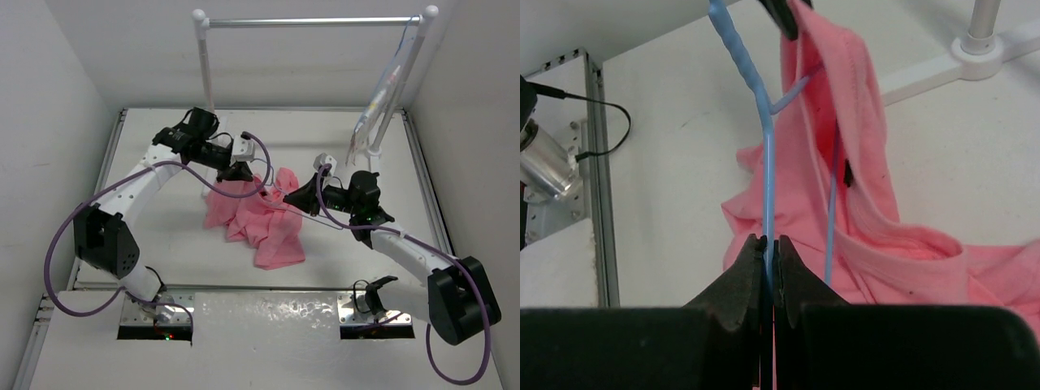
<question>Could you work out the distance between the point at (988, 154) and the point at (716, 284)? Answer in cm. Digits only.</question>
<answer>36.3</answer>
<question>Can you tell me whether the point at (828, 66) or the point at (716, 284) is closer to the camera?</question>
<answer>point at (716, 284)</answer>
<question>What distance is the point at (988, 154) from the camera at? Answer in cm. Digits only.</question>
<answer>37.5</answer>
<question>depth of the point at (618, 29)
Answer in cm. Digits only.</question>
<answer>72.7</answer>
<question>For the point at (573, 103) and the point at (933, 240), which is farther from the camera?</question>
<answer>point at (573, 103)</answer>
